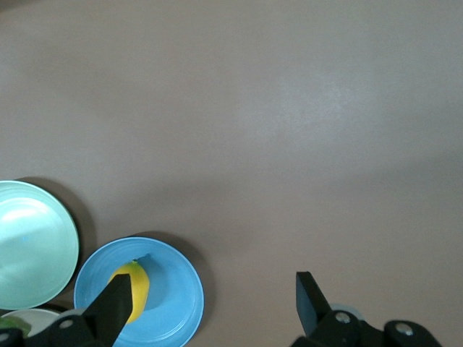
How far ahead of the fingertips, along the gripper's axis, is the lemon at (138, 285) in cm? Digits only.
22.3
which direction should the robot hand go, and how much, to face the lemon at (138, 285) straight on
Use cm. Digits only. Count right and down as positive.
(-12.3, +12.6)
